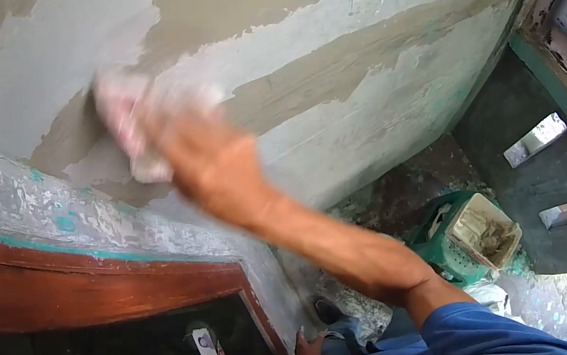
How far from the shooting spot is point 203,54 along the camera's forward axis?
0.32 meters

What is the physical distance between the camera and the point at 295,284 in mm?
1462

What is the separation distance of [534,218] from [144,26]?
1572 millimetres

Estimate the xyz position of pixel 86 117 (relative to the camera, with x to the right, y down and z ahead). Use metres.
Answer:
(-0.247, -0.066, 0.296)

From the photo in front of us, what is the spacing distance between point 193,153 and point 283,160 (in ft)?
1.49

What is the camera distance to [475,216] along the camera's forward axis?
896mm

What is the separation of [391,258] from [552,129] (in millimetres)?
1341

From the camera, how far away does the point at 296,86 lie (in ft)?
1.51

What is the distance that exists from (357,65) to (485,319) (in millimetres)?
447

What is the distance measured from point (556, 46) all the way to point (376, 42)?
2.168ft

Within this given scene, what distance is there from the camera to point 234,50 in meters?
0.34

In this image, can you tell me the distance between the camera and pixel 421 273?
330 mm

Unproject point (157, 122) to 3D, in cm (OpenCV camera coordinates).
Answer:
(-12.1, -4.9, 25.6)

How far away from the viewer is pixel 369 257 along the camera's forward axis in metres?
0.33

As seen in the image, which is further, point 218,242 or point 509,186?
point 509,186

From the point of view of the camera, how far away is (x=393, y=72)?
568 mm

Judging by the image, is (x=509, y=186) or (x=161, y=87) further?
(x=509, y=186)

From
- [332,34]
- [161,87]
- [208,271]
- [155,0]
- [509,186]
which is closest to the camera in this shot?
[155,0]

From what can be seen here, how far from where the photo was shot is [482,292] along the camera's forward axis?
109.6 cm

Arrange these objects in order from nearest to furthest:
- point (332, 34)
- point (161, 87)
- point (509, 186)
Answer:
point (161, 87), point (332, 34), point (509, 186)

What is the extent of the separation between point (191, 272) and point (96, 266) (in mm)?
304

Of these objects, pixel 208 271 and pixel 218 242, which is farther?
pixel 218 242

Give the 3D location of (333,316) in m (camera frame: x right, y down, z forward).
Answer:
(0.218, 0.658, 1.256)
